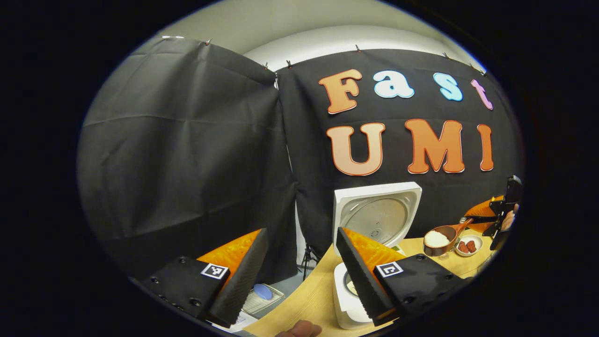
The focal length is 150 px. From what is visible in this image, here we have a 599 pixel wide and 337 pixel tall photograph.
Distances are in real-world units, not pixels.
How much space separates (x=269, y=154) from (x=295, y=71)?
816 mm

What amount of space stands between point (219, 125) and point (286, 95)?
2.188 feet

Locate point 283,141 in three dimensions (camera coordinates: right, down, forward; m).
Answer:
(-0.109, -0.223, 1.000)

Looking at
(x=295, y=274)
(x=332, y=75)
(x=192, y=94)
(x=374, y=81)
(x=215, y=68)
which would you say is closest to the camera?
(x=192, y=94)

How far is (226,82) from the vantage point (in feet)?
1.958

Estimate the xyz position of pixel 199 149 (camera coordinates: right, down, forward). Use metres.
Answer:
(-0.380, -0.090, 0.476)

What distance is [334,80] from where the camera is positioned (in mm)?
796

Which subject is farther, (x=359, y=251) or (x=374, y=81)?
(x=374, y=81)

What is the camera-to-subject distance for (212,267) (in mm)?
63

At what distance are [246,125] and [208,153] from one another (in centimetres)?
29.6

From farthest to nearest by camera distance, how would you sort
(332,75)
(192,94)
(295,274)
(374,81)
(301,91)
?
(295,274), (301,91), (332,75), (374,81), (192,94)

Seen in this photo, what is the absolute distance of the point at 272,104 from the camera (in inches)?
37.44

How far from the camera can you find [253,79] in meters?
0.798

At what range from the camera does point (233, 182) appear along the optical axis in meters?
0.607

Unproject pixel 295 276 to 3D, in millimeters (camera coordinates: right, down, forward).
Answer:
(-40, 1249, 1188)

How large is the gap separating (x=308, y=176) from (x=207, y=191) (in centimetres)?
65.5

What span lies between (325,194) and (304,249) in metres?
0.640

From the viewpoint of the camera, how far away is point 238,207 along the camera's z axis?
616 millimetres

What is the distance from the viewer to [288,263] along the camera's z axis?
3.507ft

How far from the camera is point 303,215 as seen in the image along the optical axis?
1.038 meters

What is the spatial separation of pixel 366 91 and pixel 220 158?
865 millimetres

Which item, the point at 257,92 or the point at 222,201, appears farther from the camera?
the point at 257,92

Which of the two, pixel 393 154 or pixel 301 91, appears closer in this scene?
pixel 393 154
